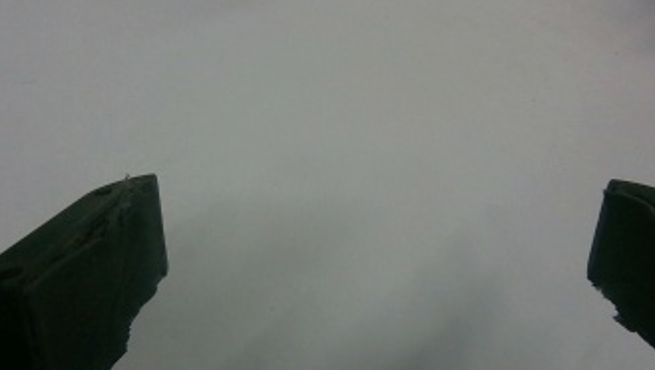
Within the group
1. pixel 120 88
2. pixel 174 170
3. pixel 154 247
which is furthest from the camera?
pixel 120 88

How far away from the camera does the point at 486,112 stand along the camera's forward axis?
0.666 feet

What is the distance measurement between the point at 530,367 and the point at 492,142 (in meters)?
0.096

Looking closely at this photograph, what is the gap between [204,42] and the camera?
0.205m

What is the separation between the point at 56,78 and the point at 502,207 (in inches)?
7.38

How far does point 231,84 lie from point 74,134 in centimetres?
6.4

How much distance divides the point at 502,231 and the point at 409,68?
9.6 centimetres

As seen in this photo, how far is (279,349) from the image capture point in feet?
0.413

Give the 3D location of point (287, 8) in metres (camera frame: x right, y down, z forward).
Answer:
(-0.021, -0.095, 0.231)

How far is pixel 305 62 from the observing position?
0.675 feet

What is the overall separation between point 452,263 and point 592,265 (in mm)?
67

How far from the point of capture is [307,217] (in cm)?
15.4

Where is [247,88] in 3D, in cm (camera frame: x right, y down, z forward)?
(-3.5, -4.2, 18.9)

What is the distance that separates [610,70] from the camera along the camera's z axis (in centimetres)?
24.1

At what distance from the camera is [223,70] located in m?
0.194

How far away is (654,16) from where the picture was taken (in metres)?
0.290

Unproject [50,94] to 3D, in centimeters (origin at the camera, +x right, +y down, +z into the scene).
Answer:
(-10.9, -3.6, 17.2)

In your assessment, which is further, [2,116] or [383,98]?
[383,98]

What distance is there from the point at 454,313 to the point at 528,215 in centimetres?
5.6

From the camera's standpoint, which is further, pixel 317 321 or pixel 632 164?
pixel 632 164

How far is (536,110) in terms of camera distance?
0.209 meters

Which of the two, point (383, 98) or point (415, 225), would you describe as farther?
point (383, 98)

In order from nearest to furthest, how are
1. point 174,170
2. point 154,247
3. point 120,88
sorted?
point 154,247, point 174,170, point 120,88
